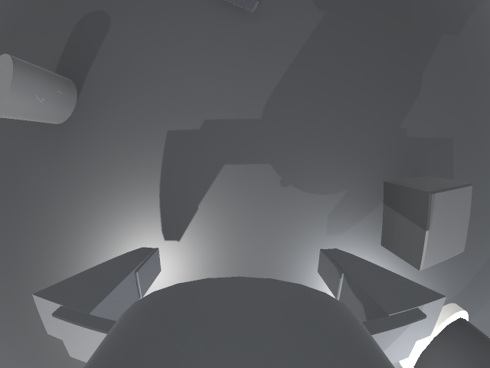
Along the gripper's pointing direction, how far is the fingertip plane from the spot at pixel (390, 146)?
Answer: Something like 0.020 meters.
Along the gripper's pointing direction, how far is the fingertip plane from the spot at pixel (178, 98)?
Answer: Something like 0.014 meters.
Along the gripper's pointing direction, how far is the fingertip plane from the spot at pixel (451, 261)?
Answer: Something like 0.026 meters.
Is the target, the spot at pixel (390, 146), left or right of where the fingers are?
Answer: right
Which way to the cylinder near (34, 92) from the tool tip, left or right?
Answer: Going by the photo, left.
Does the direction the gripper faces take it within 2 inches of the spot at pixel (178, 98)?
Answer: nope
